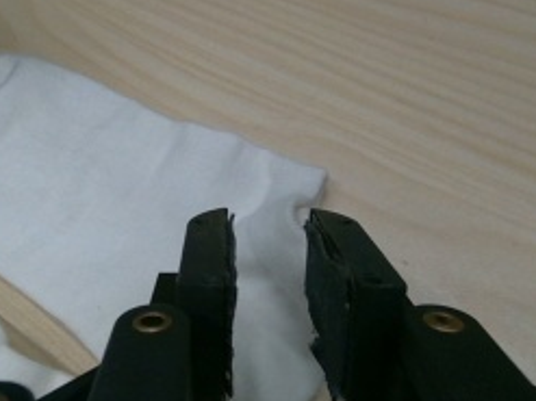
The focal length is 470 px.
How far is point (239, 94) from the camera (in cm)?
18.0
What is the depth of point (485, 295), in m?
0.136
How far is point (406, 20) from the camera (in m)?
0.190
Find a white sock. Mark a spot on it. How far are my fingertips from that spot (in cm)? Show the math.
Where the fingertips would meet: pixel (264, 254), depth ≈ 11.2 cm
White sock: pixel (53, 174), depth ≈ 17.1 cm
Forward = object depth − fingertip depth = 17.1 − 11.2 = 5.9 cm
Right of the fingertips ≈ -7.2 cm
Down from the fingertips ≈ -2.5 cm
Straight-line distance = √(forward² + right² + down²) = √(5.9² + (-7.2)² + (-2.5)²) = 9.6 cm
